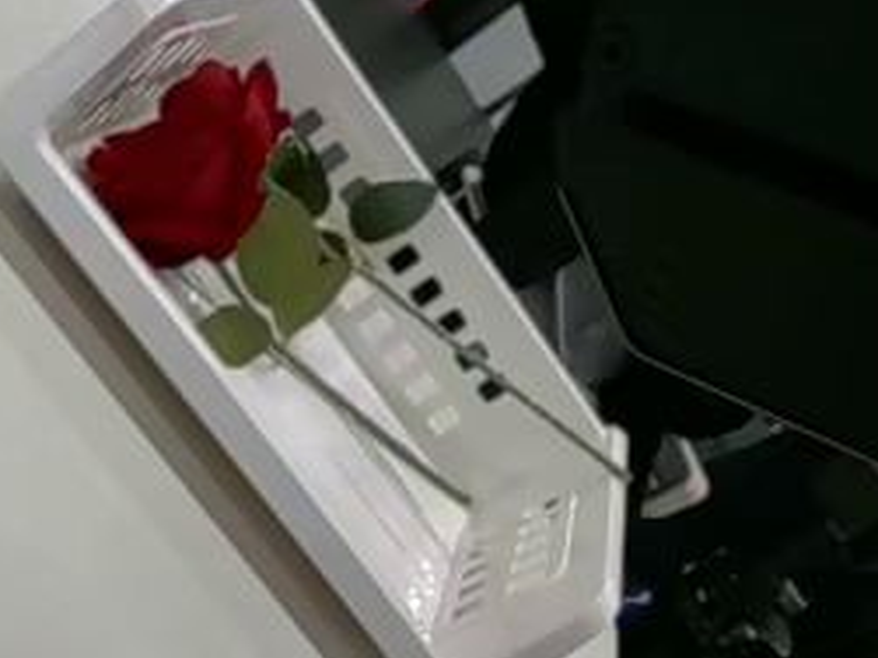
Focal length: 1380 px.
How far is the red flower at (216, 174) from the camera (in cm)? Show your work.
Physical size ≈ 7.6 cm
Edge pixels: (160, 104), (254, 222)
Size in the image = √((254 − 160)² + (222 − 104)²) = 151 px
Distance = focal length × physical size ÷ size in the image = 1380 × 7.6 ÷ 151 = 69.5 cm
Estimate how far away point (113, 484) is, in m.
0.584
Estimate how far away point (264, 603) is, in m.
0.641
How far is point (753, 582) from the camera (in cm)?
121.4
